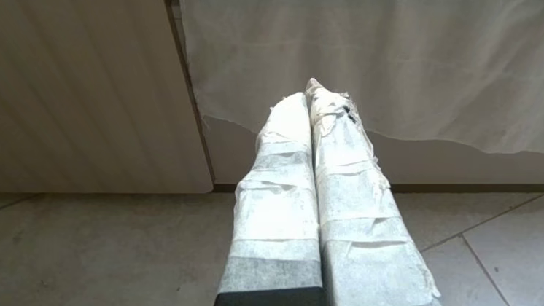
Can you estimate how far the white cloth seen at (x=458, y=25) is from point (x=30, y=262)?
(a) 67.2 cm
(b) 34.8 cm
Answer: a
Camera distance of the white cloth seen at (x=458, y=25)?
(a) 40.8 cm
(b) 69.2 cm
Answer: a
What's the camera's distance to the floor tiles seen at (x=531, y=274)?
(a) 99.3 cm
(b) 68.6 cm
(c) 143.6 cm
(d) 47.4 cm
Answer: b
